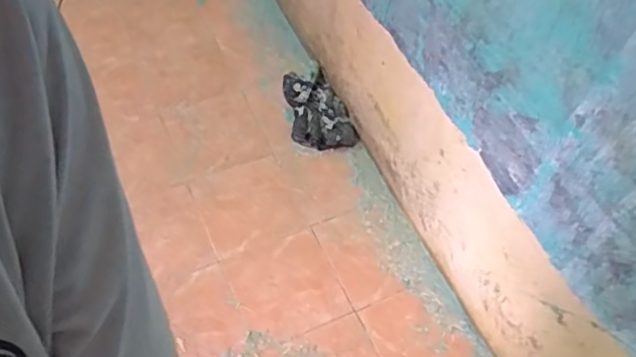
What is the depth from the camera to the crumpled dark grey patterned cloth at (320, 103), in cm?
198.4
